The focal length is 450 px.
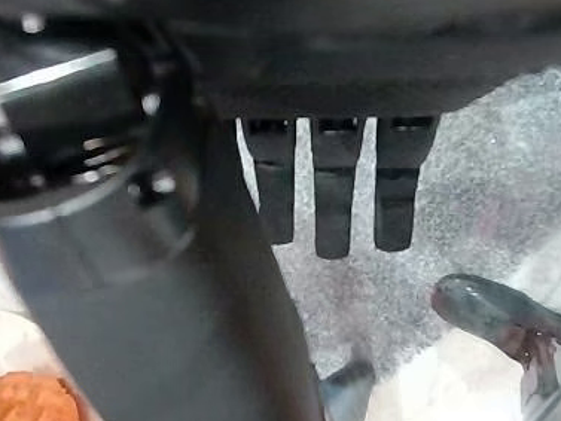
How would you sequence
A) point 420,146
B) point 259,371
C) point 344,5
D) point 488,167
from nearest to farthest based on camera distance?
1. point 344,5
2. point 259,371
3. point 420,146
4. point 488,167

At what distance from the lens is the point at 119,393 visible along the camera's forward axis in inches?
2.58

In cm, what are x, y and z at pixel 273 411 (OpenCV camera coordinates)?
(-0.1, 3.5, 7.4)

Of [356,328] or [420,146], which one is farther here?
[356,328]

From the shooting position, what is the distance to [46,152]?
55 mm

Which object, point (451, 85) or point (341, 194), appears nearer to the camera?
point (451, 85)

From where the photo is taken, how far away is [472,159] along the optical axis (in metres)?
0.58

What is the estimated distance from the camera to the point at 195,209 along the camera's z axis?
0.181ft

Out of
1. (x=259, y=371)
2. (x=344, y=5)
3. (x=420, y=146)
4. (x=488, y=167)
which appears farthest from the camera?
(x=488, y=167)

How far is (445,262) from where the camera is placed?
0.60m

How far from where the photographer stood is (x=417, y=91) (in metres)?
0.07

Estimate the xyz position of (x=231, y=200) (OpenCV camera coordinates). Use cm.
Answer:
(-0.7, -0.1, 6.5)

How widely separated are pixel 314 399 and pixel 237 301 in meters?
0.04

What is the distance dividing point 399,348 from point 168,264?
62.5 centimetres

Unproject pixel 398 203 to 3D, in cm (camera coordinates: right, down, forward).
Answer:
(4.1, -0.3, 15.4)

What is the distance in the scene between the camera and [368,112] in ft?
0.26

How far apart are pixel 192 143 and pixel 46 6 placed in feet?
0.07

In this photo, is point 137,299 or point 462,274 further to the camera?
point 462,274

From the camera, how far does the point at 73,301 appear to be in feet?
0.18

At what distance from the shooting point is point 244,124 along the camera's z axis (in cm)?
11.0

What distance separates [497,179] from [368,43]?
1.925 feet

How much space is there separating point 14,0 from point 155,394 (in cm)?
5.3

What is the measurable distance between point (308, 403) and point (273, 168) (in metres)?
0.07
